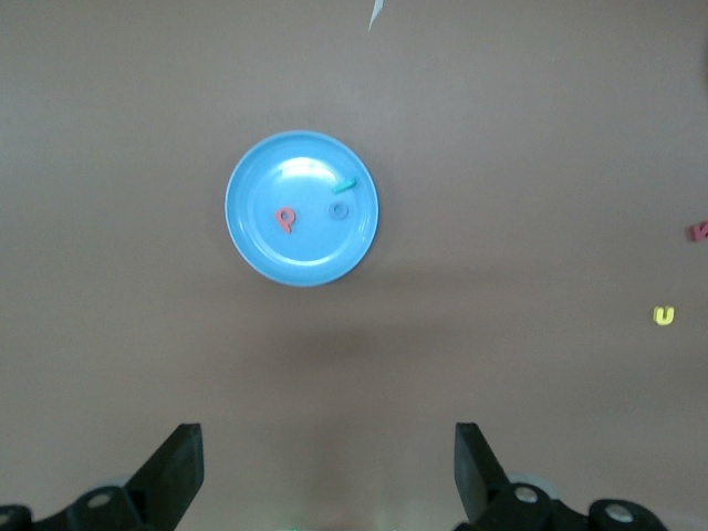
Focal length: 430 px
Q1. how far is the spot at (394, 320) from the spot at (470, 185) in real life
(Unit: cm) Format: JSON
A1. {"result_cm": 20.9}

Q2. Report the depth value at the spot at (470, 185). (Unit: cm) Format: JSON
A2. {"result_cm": 56.4}

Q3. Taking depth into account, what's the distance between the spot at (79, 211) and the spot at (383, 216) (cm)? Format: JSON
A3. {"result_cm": 41.3}

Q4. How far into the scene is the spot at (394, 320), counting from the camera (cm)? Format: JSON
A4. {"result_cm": 59.9}

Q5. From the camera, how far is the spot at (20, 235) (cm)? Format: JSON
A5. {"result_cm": 58.5}

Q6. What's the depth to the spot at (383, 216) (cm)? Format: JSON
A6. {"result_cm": 57.4}

